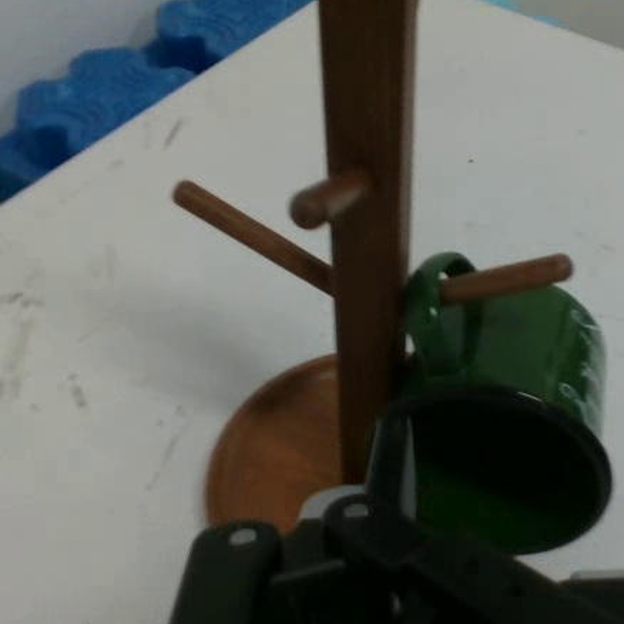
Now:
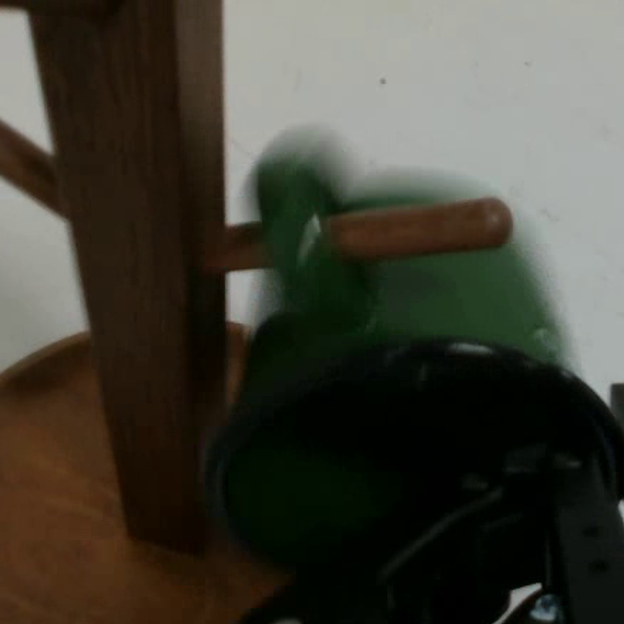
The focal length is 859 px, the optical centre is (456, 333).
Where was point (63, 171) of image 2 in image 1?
[335, 275]
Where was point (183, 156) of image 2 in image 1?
[396, 258]
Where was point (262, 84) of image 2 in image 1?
hidden
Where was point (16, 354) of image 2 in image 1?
[249, 387]
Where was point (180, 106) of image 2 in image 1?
[396, 235]
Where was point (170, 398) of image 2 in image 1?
[381, 393]
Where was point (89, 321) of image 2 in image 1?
[338, 351]
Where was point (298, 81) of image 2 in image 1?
hidden
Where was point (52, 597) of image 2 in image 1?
hidden
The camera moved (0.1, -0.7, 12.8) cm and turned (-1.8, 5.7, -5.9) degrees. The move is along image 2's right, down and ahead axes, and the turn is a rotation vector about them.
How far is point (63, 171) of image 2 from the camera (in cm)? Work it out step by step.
Same point in image 1: (335, 275)
Lens distortion: small
Corrected for the turn = (335, 275) rotated by (1.8, -5.7, 5.9) degrees = (254, 230)
Parallax in x = 254 - 63 = 191 px
Pixels from centre = 254 - 456 = -202 px
Depth = (focal length × move right - pixels from centre × move ahead) / parallax = (859 × 0.1 - (-202) × 12.8) / 191 = (85.9 - (-2585.6)) / 191 = 2671.5 / 191 = 14.0 cm
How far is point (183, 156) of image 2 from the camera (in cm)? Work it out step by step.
Same point in image 1: (396, 258)
Lens distortion: small
Corrected for the turn = (396, 258) rotated by (1.8, -5.7, 5.9) degrees = (319, 219)
Parallax in x = 319 - 183 = 136 px
Pixels from centre = 319 - 456 = -137 px
Depth = (focal length × move right - pixels from centre × move ahead) / parallax = (859 × 0.1 - (-137) × 12.8) / 136 = (85.9 - (-1753.6)) / 136 = 1839.5 / 136 = 13.5 cm
